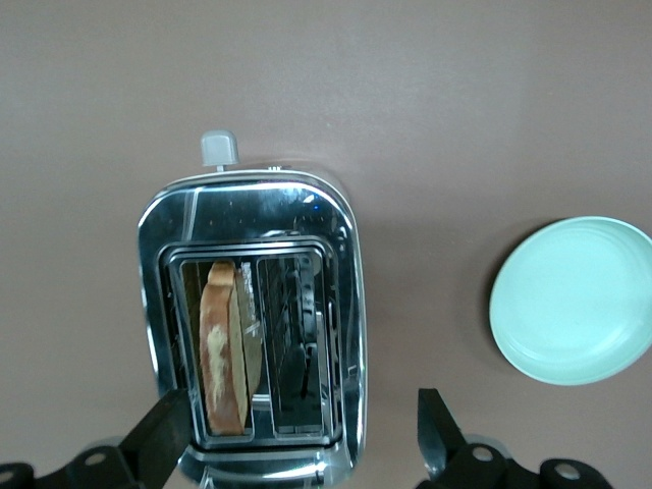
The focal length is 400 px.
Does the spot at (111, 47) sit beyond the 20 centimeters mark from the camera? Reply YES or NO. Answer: YES.
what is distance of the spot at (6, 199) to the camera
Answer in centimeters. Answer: Around 43.6 centimeters.
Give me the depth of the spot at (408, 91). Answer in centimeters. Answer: About 40.7 centimeters.
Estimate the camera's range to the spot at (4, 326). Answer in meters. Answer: I'd estimate 0.472 meters.
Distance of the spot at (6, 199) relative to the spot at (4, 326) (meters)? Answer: My estimate is 0.157 meters.
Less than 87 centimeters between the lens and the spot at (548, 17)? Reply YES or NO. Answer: YES.
